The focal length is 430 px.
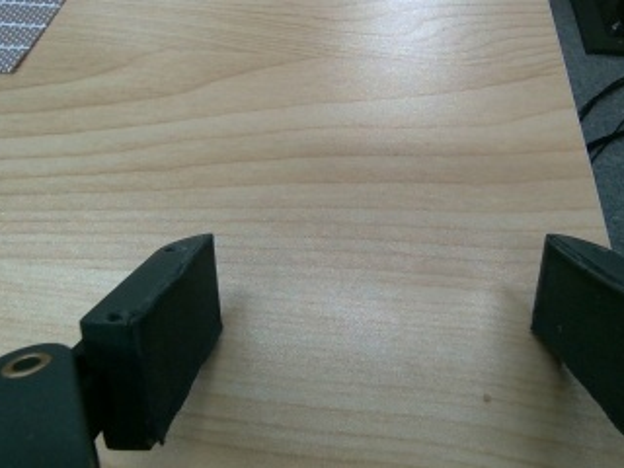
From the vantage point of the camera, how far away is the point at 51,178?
0.13 m

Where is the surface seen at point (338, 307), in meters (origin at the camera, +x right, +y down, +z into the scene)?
(0.007, 0.018, 0.105)

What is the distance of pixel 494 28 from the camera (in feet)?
0.50

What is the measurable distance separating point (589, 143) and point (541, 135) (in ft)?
3.43

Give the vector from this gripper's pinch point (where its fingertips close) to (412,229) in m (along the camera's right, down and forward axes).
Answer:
(0.010, -0.008, 0.002)

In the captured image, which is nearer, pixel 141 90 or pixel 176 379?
pixel 176 379

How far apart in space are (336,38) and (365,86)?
0.089 ft

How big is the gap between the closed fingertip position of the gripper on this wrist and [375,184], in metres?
0.02

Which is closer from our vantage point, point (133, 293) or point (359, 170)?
point (133, 293)

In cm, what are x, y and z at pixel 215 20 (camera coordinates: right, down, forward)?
(-3.6, -8.1, 16.2)

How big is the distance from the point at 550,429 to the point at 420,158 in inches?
3.04

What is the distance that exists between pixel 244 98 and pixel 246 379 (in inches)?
3.52

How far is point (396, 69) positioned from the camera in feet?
0.47

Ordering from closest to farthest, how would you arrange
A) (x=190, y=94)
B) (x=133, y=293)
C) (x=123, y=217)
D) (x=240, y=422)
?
(x=133, y=293) < (x=240, y=422) < (x=123, y=217) < (x=190, y=94)

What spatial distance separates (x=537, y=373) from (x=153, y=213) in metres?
0.11

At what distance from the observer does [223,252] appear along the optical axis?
0.376ft

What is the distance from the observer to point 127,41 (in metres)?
0.16

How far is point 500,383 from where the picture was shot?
9.3cm

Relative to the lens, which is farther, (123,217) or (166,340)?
(123,217)

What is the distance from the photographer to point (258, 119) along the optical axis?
136 mm

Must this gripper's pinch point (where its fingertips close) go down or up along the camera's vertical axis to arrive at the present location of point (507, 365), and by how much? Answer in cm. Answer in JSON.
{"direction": "down", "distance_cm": 2.4}

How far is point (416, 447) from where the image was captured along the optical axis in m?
0.09

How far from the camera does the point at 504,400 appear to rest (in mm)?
91

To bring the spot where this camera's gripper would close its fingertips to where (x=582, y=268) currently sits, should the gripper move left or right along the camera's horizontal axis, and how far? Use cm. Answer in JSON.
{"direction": "right", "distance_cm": 3.0}

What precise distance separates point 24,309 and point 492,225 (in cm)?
12.2

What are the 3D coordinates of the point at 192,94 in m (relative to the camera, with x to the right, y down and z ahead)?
(-0.039, -0.046, 0.144)

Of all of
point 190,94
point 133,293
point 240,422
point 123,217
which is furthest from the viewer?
point 190,94
